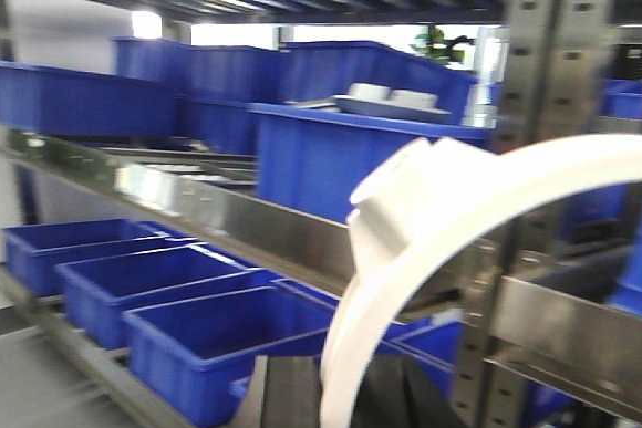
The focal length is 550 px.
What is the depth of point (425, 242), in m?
0.089
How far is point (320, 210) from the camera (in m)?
0.804
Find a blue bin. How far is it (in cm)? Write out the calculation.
Location: (49, 100)
Edges: (73, 134), (81, 72)
Span in pixels = √((81 − 73)² + (134 − 72)²) = 63 px
True span ≈ 17.1 cm
Distance = focal length × true span ÷ span in pixels = 550 × 17.1 ÷ 63 = 149.3 cm
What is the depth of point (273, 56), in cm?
158.5
